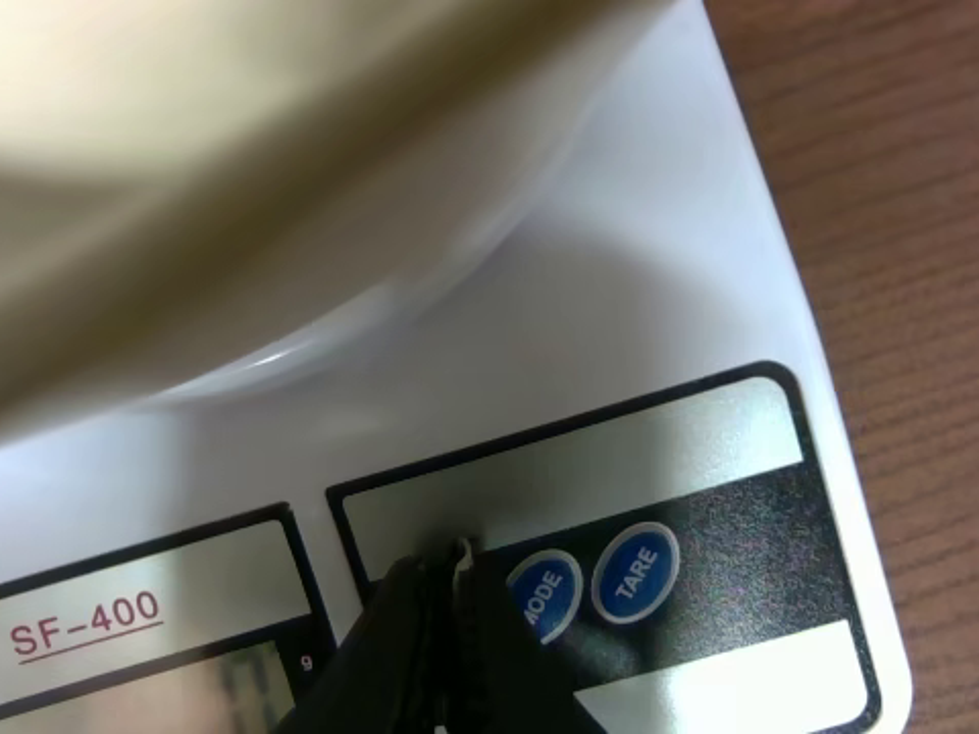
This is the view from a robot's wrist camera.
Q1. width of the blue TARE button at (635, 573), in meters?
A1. 0.016m

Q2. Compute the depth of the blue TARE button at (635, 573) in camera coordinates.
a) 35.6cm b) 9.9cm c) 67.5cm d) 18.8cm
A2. b

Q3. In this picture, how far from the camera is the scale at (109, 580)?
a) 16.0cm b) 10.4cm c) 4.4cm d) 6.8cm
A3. b

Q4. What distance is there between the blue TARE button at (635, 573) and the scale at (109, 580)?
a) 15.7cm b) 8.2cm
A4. b

